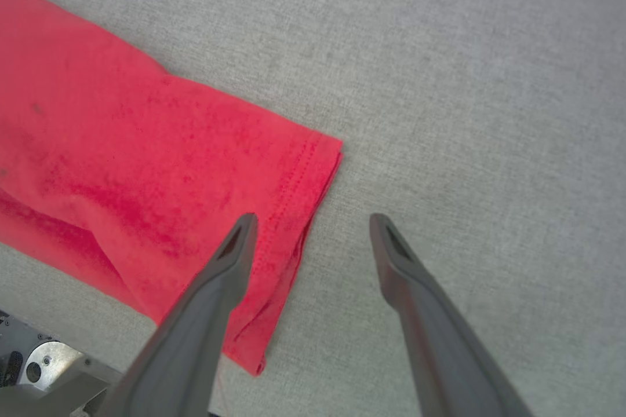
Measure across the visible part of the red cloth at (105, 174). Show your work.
Physical size ≈ 12.8 cm
Endpoints: (60, 269), (158, 64)
Size in the image = √((158 - 60)² + (269 - 64)²) = 227 px
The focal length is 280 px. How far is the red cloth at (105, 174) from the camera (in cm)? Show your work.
Distance = focal length · physical size / size in the image = 280 · 12.8 / 227 = 15.8 cm
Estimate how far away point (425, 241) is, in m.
0.15
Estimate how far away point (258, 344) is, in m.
0.15
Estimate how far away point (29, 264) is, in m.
0.17
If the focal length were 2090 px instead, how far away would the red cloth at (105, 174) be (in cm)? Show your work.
Distance = focal length · physical size / size in the image = 2090 · 12.8 / 227 = 117.9 cm
